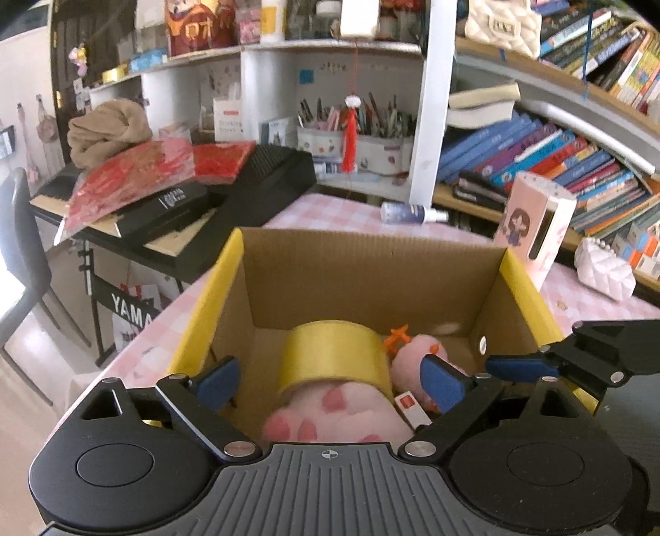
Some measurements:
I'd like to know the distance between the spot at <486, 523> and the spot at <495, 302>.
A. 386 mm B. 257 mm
B.
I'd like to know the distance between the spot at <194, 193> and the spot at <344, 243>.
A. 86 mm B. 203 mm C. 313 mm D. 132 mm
C.
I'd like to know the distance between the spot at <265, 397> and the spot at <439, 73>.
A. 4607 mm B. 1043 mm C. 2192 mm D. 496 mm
D.
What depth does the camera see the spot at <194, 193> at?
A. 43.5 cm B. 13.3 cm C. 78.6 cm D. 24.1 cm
A.
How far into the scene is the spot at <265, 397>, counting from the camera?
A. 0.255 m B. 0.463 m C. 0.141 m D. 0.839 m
A.
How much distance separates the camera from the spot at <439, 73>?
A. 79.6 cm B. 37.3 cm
B.
